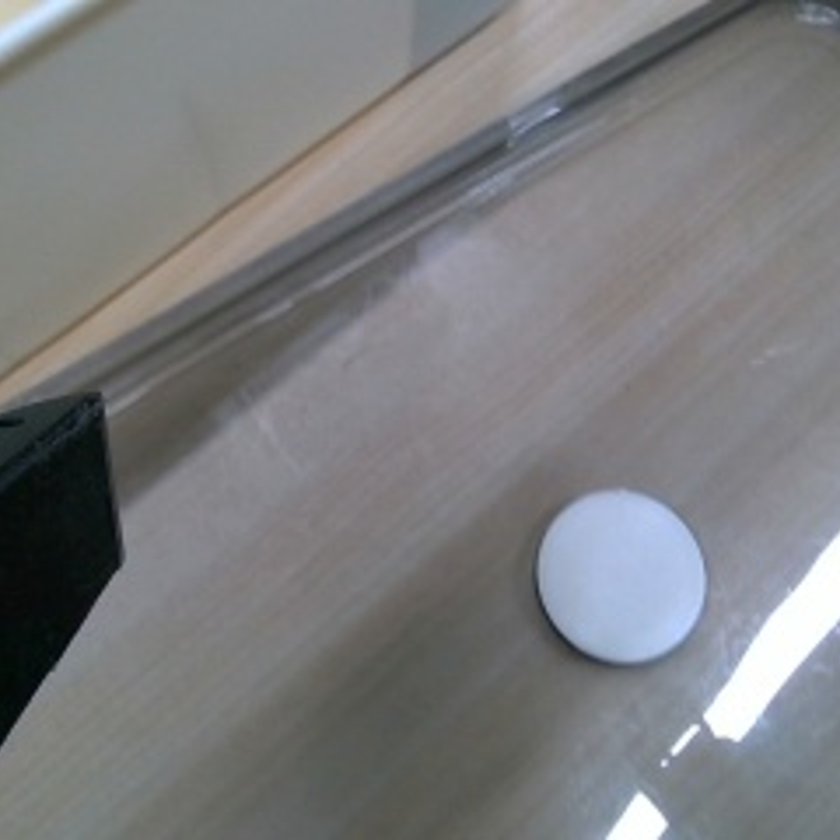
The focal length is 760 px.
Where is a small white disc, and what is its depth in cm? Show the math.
Pixel: (621, 572)
Endpoints: (560, 514), (683, 638)
Apparent span = √((683 − 560)² + (638 − 514)²) = 175 px
Actual span ≈ 3.5 cm
Depth = focal length × actual span / apparent span = 760 × 3.5 / 175 = 15.2 cm
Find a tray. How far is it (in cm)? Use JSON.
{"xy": [750, 239], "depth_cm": 18.6}
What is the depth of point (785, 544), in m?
0.166
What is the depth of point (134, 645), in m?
0.156
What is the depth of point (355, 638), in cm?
15.8
